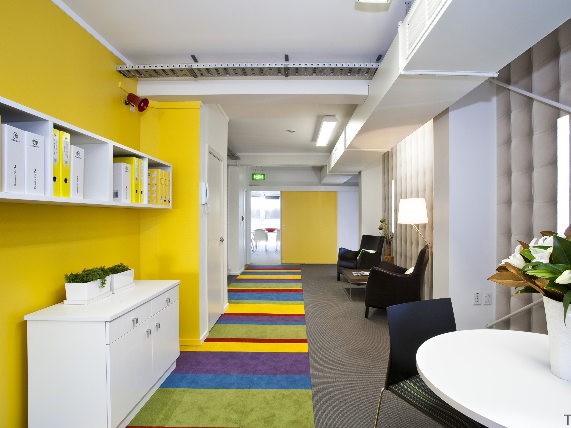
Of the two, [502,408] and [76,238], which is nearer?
[502,408]

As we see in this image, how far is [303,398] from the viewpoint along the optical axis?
2.23m

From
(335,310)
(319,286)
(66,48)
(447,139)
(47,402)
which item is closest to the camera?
(47,402)

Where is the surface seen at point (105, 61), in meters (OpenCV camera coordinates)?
(-1.51, -1.28, 2.59)

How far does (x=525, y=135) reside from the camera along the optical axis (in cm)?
221

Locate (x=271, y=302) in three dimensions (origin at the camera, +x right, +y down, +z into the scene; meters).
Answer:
(-0.22, 1.42, 4.83)

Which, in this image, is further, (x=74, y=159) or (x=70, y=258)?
(x=70, y=258)

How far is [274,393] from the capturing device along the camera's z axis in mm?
2293

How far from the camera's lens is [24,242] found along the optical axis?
1.80 m

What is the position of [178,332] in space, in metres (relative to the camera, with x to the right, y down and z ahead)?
(-0.95, 1.05, 2.70)

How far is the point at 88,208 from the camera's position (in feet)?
7.53

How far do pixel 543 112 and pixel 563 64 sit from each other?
1.01 feet

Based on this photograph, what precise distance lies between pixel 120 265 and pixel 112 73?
1.67 meters

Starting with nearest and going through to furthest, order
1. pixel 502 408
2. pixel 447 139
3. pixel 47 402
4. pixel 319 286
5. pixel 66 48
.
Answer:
pixel 502 408 → pixel 47 402 → pixel 66 48 → pixel 447 139 → pixel 319 286

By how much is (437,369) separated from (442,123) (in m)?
2.29

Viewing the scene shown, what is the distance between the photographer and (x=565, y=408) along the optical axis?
3.00ft

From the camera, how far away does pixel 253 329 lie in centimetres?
366

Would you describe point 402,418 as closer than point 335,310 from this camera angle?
Yes

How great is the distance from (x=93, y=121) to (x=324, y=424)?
2750 mm

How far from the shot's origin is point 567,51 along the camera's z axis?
1.81 metres

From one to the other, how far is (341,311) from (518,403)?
3.45 meters

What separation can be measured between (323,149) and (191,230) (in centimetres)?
422

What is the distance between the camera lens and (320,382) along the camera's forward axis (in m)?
2.44
